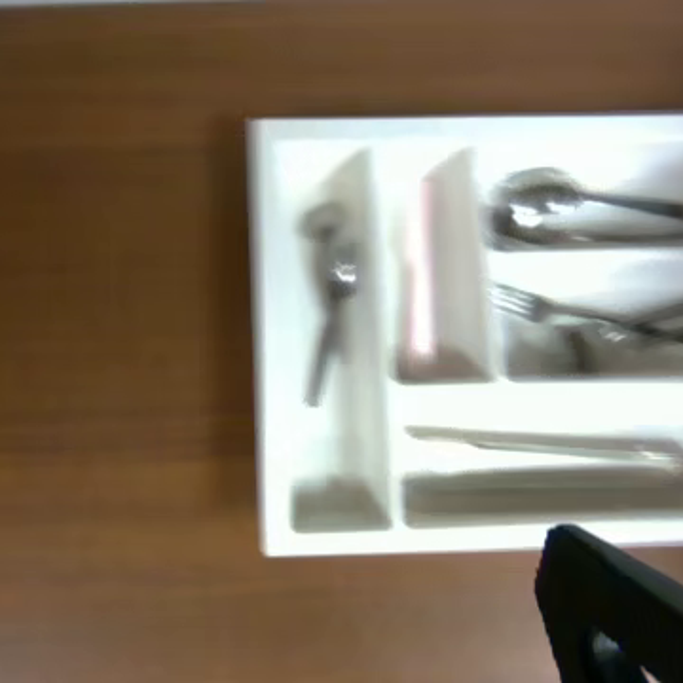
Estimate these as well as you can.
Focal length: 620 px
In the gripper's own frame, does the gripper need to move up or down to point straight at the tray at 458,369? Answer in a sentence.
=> For pointing at the tray at 458,369, the required vertical shift in the gripper frame is down.
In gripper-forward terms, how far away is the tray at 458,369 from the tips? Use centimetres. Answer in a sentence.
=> The forward distance from the fingertips along the gripper's pointing direction to the tray at 458,369 is 36.4 cm.
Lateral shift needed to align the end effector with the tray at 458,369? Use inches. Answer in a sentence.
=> The side offset from the fingertips to the tray at 458,369 works out to 6.0 in to the right.
